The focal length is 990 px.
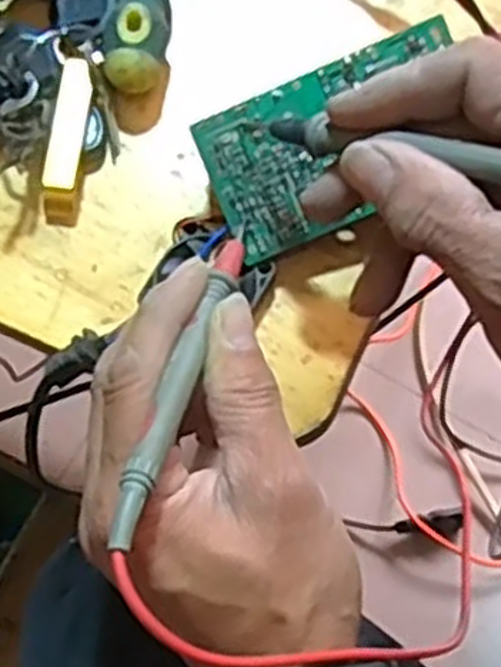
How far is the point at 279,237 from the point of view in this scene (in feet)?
1.221

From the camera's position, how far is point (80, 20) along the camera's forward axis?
1.345ft

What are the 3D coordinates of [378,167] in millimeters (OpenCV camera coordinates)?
(39, -50, 302)

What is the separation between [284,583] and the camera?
0.967 feet

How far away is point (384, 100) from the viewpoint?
31.1cm

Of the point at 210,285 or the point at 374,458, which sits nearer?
the point at 210,285

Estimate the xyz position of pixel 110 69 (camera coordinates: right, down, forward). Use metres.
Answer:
(-0.054, -0.102, 0.388)

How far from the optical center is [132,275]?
0.384 m

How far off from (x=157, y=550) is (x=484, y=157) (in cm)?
15.0

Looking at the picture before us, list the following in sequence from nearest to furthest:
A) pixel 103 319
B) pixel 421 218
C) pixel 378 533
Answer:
pixel 421 218 < pixel 103 319 < pixel 378 533

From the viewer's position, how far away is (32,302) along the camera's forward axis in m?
0.383

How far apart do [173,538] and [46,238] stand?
0.489 ft

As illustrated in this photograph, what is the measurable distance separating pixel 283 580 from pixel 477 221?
120 mm

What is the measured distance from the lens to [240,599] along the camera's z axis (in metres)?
0.293

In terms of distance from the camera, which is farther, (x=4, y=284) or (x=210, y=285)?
(x=4, y=284)

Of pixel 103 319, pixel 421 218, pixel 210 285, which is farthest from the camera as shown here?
pixel 103 319

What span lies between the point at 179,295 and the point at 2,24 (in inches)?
6.43

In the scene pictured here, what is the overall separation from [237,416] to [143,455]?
1.49 inches

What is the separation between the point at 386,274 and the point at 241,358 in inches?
2.43

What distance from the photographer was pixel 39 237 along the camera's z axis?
390 millimetres

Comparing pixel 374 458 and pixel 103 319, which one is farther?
pixel 374 458

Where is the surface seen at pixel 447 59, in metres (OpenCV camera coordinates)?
(0.058, -0.080, 0.298)

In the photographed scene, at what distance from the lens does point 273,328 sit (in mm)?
380
